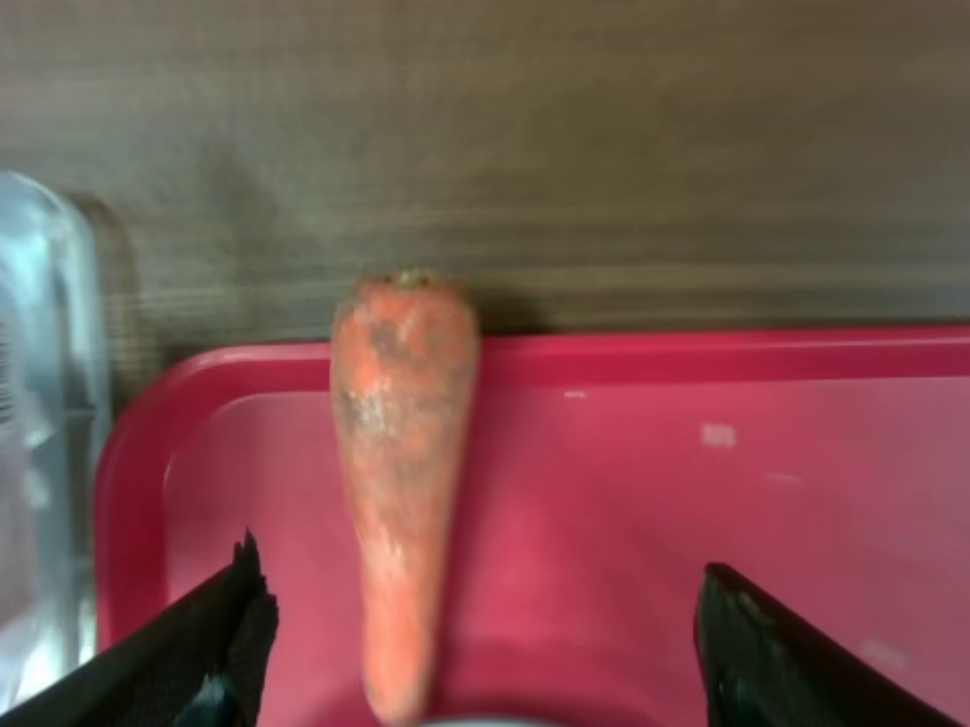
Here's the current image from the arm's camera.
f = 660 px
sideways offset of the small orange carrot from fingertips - left 0.018 m
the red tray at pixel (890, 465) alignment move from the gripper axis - right 0.123 m and down 0.041 m
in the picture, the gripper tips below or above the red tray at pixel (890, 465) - below
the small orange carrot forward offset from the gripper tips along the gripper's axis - 0.072 m
